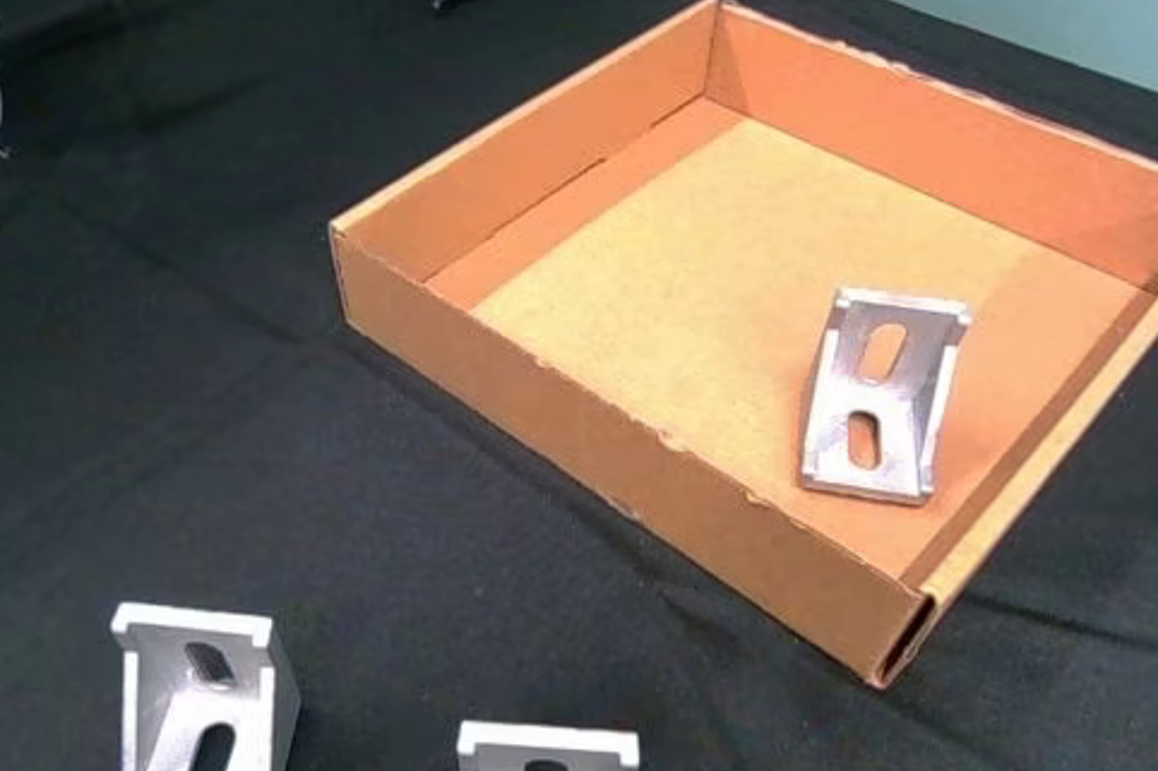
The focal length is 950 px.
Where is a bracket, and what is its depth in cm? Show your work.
Location: (210, 692)
Endpoints: (124, 724), (289, 741)
Span in pixels = sqrt((289 - 124)^2 + (741 - 724)^2) = 166 px
Actual span: about 3.7 cm
Depth = focal length * actual span / span in pixels = 950 * 3.7 / 166 = 21.2 cm
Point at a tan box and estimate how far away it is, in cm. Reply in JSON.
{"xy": [616, 267], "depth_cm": 33.1}
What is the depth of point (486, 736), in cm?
18.4
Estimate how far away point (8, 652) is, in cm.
24.6
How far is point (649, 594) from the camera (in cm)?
25.1
